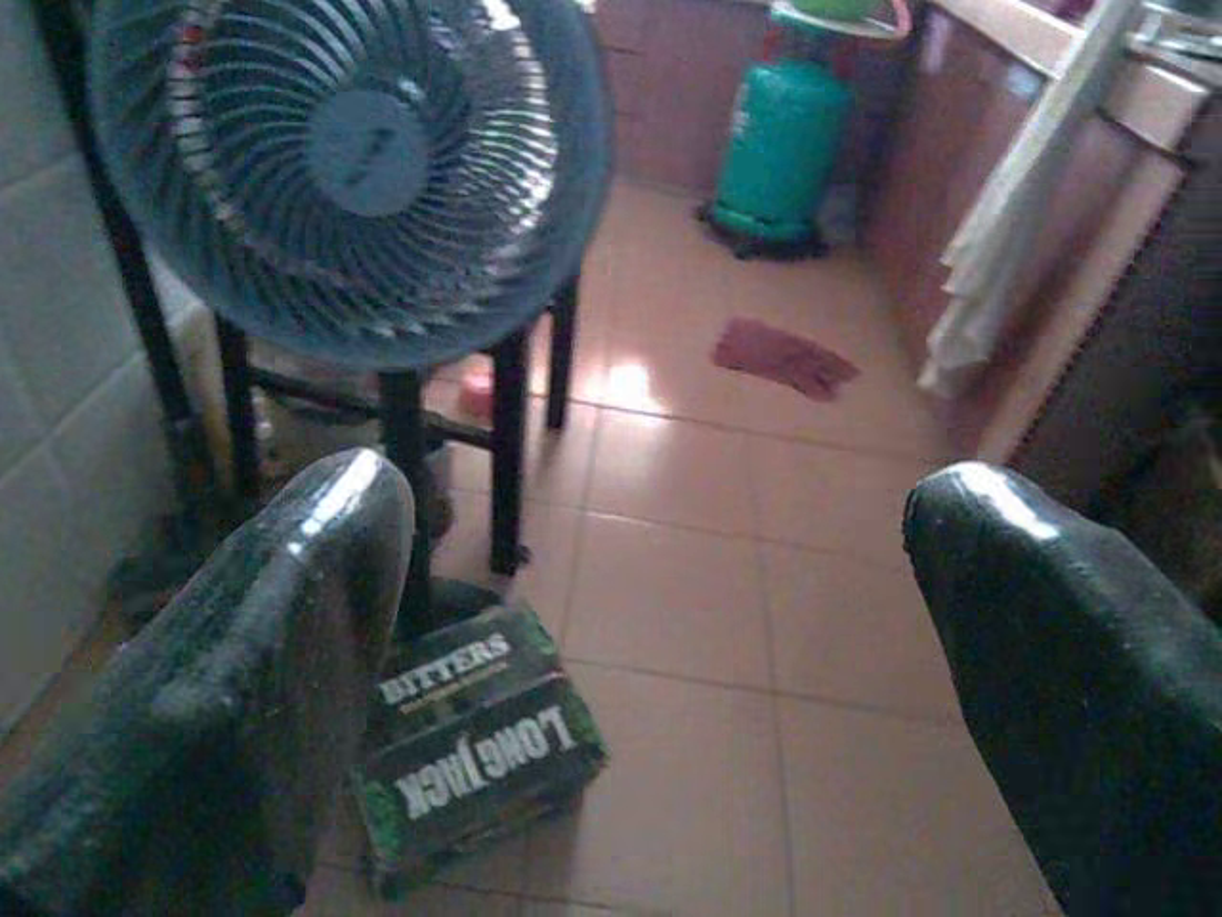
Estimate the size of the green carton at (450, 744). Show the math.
Real size ≈ 21.8 cm
Opposite edges: (357, 796), (568, 680)
Apparent size = √((568 − 357)² + (796 − 680)²) = 241 px
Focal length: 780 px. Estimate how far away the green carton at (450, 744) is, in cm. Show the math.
Depth = focal length × real size ÷ apparent size = 780 × 21.8 ÷ 241 = 70.6 cm
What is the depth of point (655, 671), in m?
0.952
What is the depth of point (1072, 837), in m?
0.069
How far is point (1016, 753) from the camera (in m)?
0.078
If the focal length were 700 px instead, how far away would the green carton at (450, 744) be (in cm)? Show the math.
Depth = focal length × real size ÷ apparent size = 700 × 21.8 ÷ 241 = 63.3 cm
